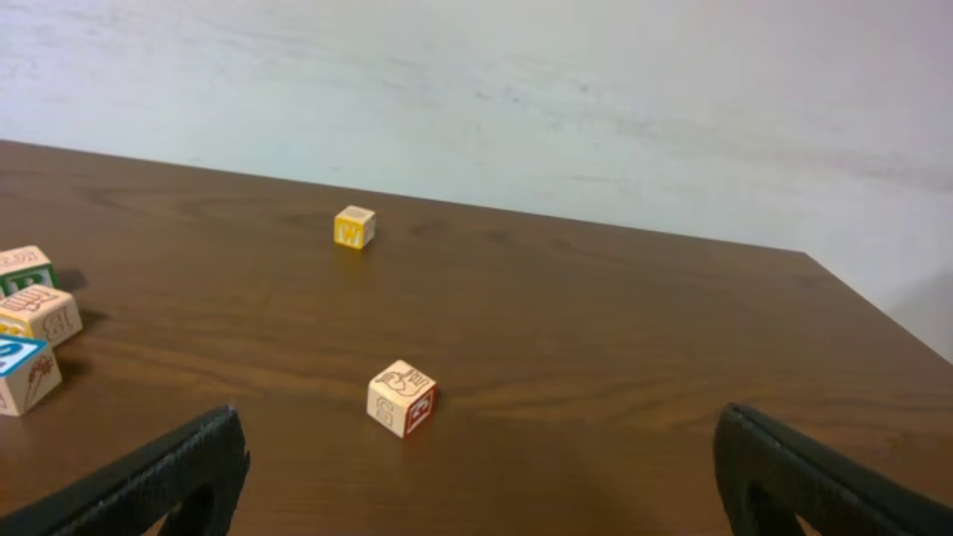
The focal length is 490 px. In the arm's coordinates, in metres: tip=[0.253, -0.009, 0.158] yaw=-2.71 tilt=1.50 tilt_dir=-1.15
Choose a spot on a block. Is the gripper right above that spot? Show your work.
Block: pixel (402, 389)
Where the gripper would land: below the image
Error right in the image: about -0.024 m
Error up in the image: about 0.153 m
Image right, in the arm's axes = (cos(yaw), sin(yaw)) = (cos(-2.71), sin(-2.71)) = (-0.908, -0.418)
Image up, in the arm's axes = (-sin(yaw), cos(yaw)) = (0.418, -0.908)
Move = error right * image right + error up * image up = -0.024 * (-0.908, -0.418) + 0.153 * (0.418, -0.908) = (0.086, -0.129) m
Target = tip + move = (0.253, -0.009) + (0.086, -0.129) = (0.339, -0.138) m
Distance to move = sqrt(0.086^2 + (-0.129)^2) = 0.155 m
Lined up (within 0.02 m)? 0.155 >= 0.02, so no
